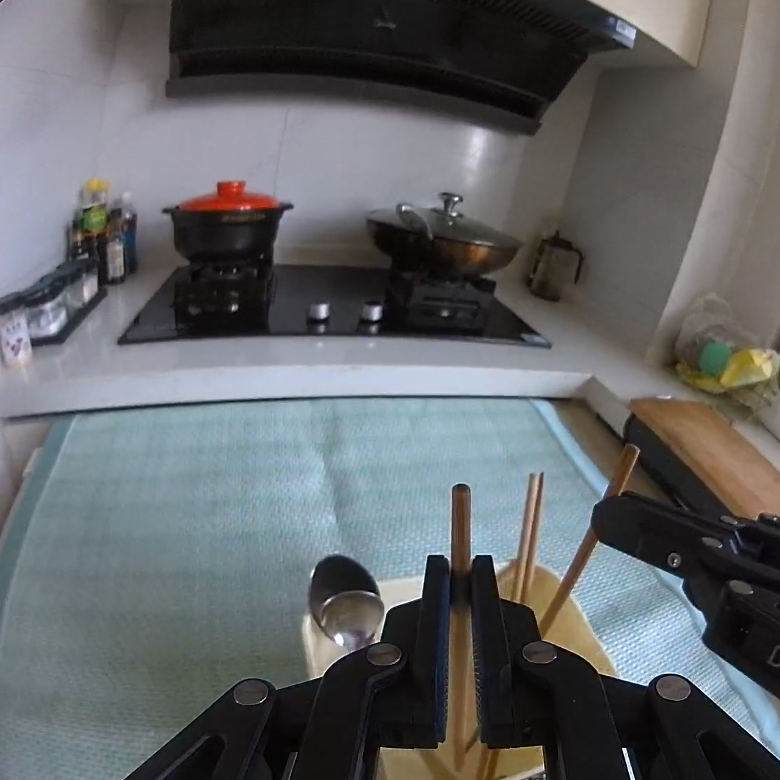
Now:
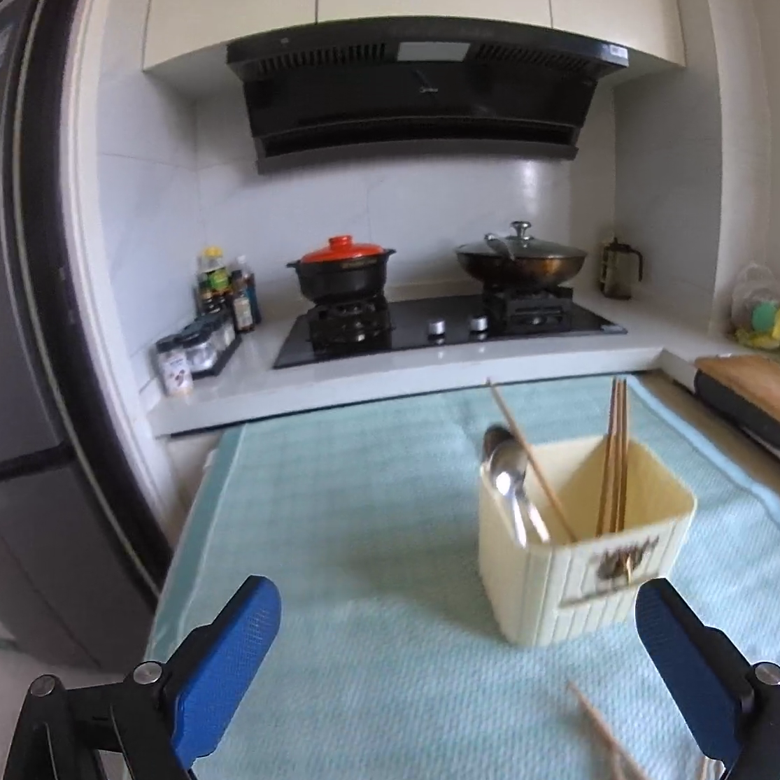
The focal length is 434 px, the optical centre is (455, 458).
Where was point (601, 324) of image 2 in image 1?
[522, 332]
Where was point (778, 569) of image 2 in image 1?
hidden
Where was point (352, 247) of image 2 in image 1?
[242, 197]
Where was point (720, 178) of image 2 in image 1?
[702, 193]
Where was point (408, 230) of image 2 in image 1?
[320, 182]
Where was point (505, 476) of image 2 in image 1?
[343, 636]
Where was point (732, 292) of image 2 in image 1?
[682, 320]
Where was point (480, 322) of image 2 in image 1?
[375, 311]
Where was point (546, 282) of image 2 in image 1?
[466, 271]
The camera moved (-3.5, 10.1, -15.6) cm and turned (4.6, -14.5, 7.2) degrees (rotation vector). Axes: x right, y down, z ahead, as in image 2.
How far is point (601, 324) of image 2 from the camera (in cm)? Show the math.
Match in image 1: (522, 332)
Lens distortion: too large to triangulate
Depth by eye ≈ 93.3 cm
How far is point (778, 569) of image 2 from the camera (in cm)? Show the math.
Match in image 1: hidden, so can't triangulate
Depth by eye ≈ 39.2 cm
